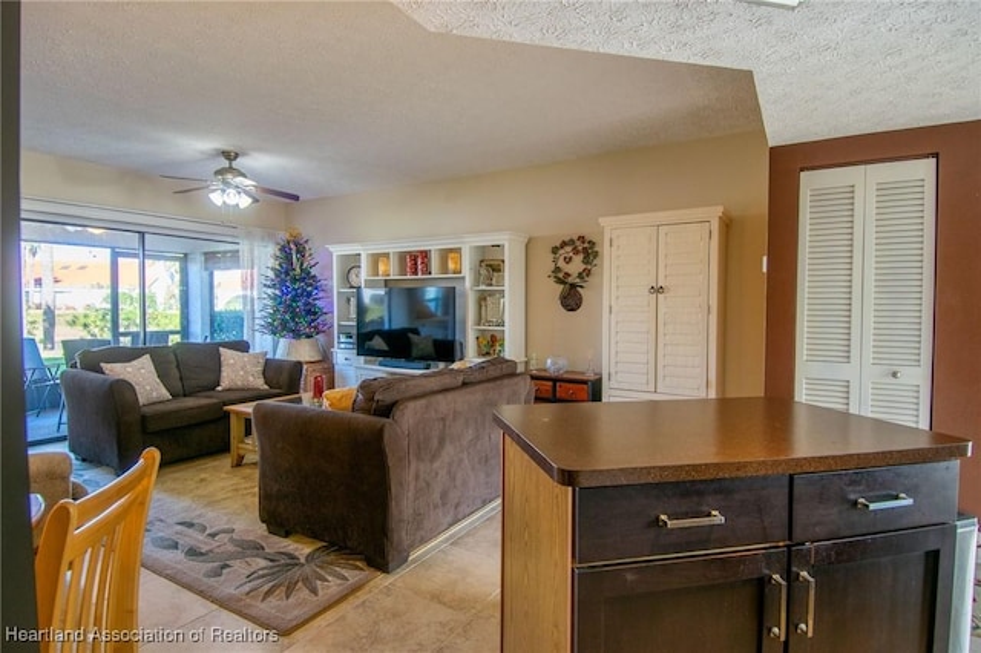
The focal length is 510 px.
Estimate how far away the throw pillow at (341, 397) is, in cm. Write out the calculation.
Opposite edges: (322, 396), (356, 396)
True size ~ 18.8 cm
Size in pixels = 356 - 322 = 34 px
Depth = focal length * true size / size in pixels = 510 * 18.8 / 34 = 282.0 cm
